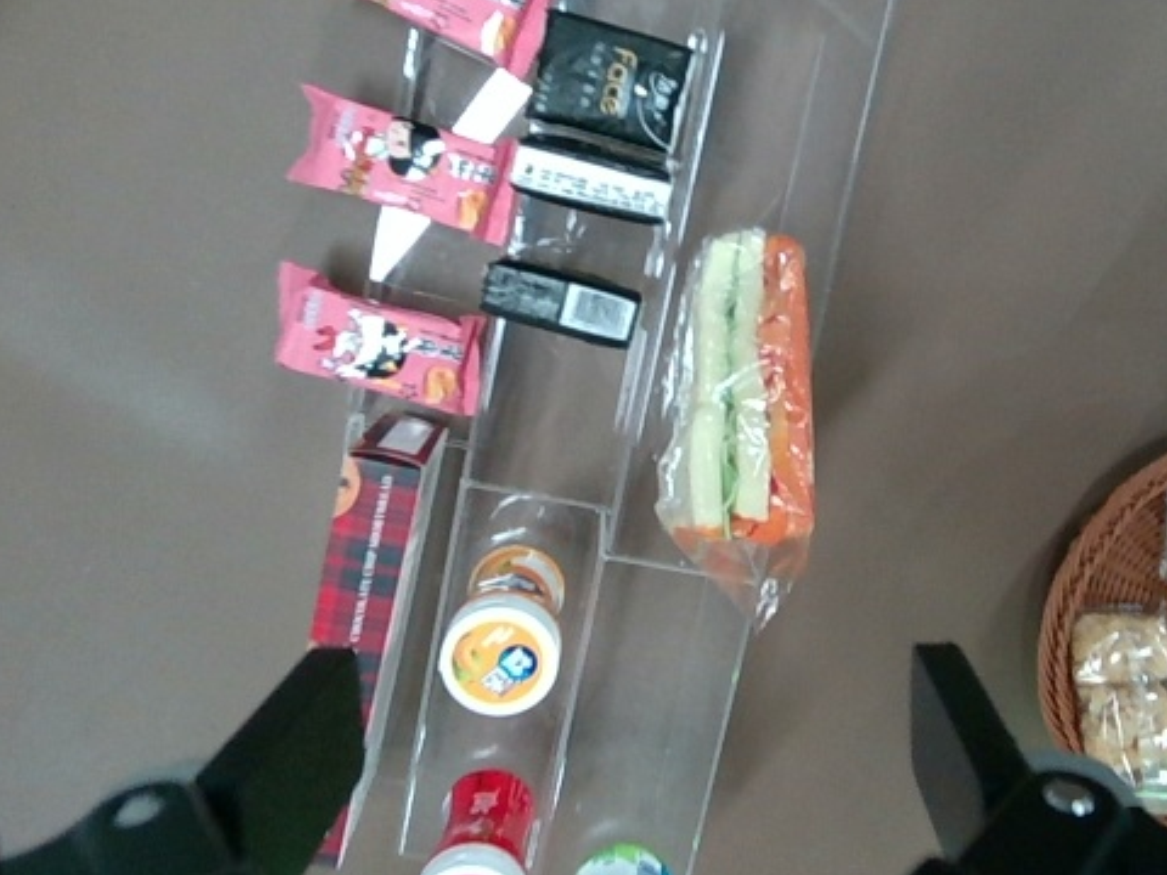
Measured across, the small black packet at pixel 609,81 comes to seven centimetres.
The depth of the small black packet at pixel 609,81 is forty-four centimetres.
